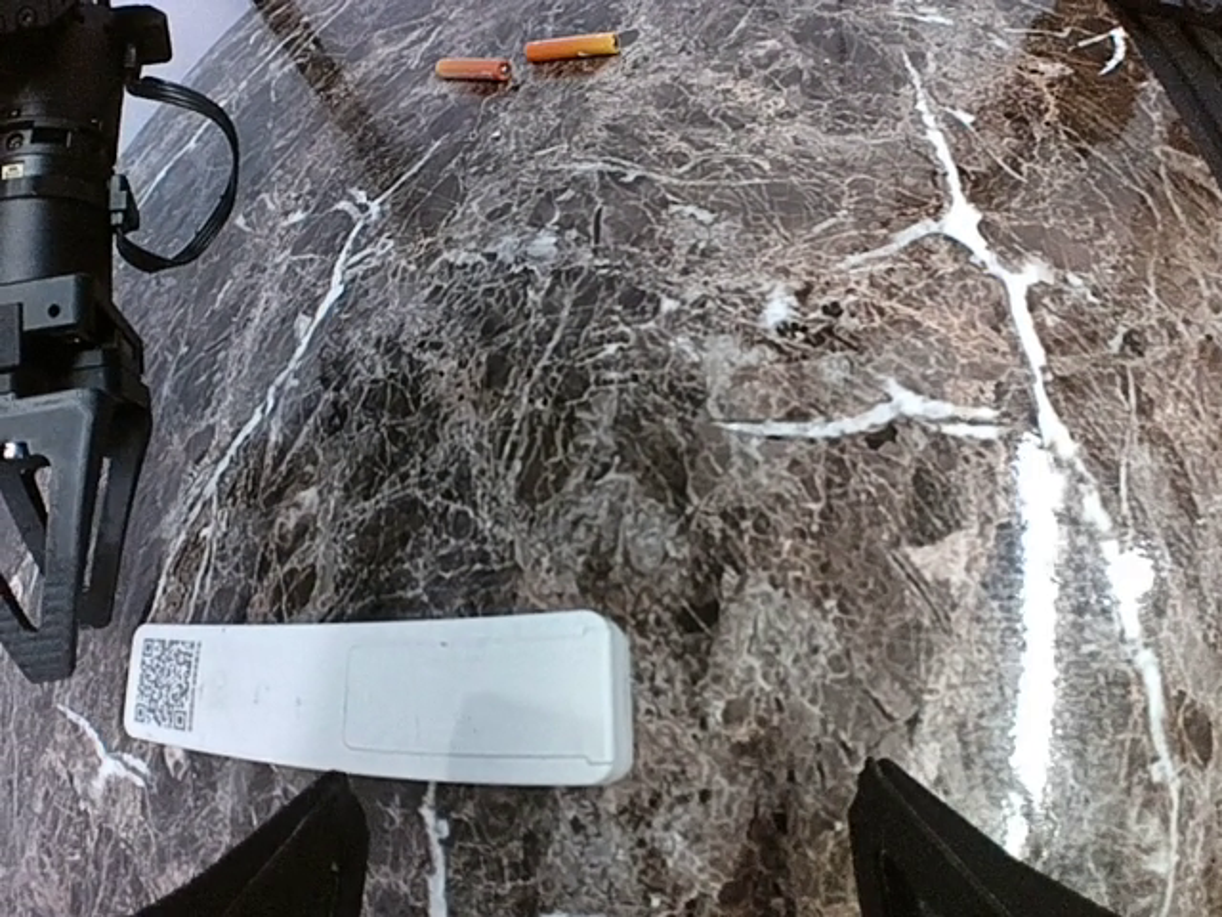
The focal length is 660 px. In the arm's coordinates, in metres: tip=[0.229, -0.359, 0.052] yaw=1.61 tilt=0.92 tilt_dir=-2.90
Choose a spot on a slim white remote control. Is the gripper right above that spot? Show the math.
Slim white remote control: at (382, 698)
Spot straight below the gripper: (659, 798)
Error right in the image ≈ -0.055 m
Error up in the image ≈ 0.020 m
Image right, in the arm's axes = (cos(yaw), sin(yaw)) = (cos(1.61), sin(1.61)) = (-0.039, 0.999)
Image up, in the arm's axes = (-sin(yaw), cos(yaw)) = (-0.999, -0.039)
Move = error right * image right + error up * image up = -0.055 * (-0.039, 0.999) + 0.020 * (-0.999, -0.039) = (-0.018, -0.056) m
New position = tip + move = (0.229, -0.359) + (-0.018, -0.056) = (0.211, -0.415) m
Distance to move = sqrt((-0.018)^2 + (-0.056)^2) = 0.059 m
Lined up (within 0.02 m)? 0.059 >= 0.02, so no
